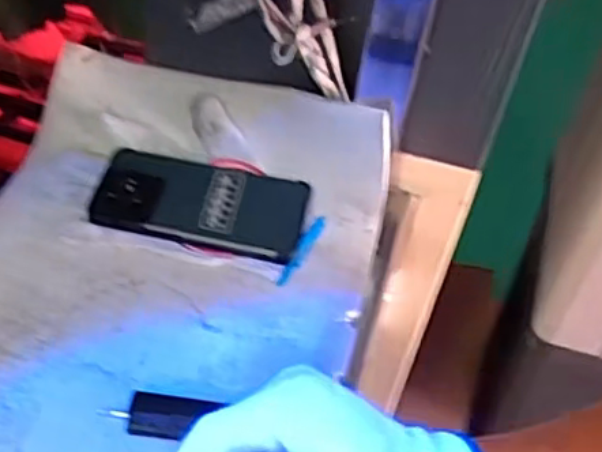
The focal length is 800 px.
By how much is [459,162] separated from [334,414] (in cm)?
34.8

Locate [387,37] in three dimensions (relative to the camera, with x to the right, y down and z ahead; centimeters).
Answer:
(9.1, -20.1, 86.1)

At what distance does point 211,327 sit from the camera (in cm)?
56.8

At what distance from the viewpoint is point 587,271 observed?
0.855m

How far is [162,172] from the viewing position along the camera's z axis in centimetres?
64.3

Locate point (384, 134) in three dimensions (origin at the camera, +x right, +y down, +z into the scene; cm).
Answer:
(6.2, -7.0, 61.6)

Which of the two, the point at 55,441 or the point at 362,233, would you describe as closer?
the point at 55,441

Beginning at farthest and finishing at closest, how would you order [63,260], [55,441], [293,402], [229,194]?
1. [229,194]
2. [63,260]
3. [55,441]
4. [293,402]

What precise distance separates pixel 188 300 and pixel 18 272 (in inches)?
4.89

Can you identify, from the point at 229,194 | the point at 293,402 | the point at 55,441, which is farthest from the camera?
the point at 229,194

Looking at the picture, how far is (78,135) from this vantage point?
2.177ft

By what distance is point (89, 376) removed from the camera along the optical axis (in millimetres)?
524

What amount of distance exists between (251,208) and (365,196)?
93 mm

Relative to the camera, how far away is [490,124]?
66.5 cm

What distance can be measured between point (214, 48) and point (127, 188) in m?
0.138

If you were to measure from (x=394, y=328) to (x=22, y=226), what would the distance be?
0.386m

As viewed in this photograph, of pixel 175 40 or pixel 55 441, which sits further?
pixel 175 40

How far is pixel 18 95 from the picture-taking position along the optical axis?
78.6 centimetres

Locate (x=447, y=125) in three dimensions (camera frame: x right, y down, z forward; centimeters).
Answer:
(11.8, -8.2, 66.6)

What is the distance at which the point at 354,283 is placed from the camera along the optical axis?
0.617 metres

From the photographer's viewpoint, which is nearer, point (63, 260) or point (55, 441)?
point (55, 441)

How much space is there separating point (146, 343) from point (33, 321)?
80 mm

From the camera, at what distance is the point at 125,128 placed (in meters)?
0.669
